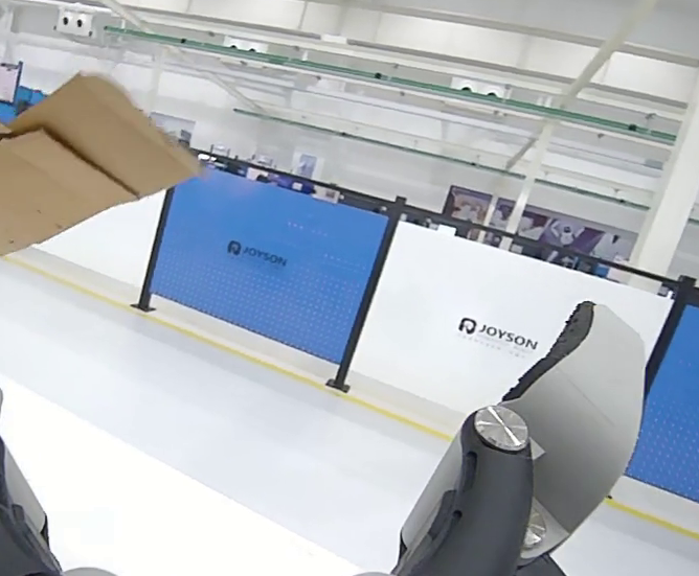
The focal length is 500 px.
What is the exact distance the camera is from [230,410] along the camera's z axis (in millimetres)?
2354

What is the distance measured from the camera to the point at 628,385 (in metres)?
0.096

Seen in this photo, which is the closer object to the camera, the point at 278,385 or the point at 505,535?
the point at 505,535

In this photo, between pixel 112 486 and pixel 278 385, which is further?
pixel 278 385

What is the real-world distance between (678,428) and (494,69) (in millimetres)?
3482

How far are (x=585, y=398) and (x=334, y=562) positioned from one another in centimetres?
47.6

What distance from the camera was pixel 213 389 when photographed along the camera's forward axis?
250.6 cm

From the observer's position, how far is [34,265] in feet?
11.083

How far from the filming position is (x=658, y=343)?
2867 mm

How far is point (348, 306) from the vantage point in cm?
308.5

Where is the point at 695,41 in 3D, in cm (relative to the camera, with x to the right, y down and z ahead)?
(291.8, -208.0, 447.7)

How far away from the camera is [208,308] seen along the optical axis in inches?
127.28

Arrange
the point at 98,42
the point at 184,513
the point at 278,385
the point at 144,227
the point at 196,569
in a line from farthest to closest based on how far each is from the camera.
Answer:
the point at 98,42
the point at 144,227
the point at 278,385
the point at 184,513
the point at 196,569

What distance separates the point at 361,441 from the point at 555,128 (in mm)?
3847

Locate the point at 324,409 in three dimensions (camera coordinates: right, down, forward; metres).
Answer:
(-0.145, 0.659, 2.734)

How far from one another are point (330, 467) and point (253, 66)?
4.387 meters

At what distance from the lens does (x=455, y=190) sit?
5.203 metres

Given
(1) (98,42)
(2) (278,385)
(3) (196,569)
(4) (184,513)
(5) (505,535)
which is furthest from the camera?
(1) (98,42)

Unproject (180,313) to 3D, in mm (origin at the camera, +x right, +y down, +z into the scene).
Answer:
(-1166, 182, 3333)

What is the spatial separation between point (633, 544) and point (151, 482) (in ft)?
8.414

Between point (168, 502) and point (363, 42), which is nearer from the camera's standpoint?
point (168, 502)

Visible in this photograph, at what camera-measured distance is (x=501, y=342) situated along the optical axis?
2.980 metres

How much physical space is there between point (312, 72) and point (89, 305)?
3.395 meters
